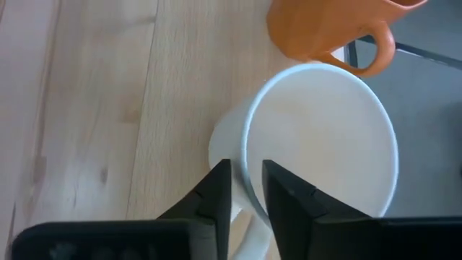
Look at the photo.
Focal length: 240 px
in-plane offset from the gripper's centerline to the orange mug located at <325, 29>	Right by 2.4 inches, up by 2.5 inches.
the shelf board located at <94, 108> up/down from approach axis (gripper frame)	Down by 1.0 inches.
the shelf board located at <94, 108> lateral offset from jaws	Left by 7.1 inches.
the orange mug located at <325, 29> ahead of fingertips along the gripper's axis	3.6 inches.
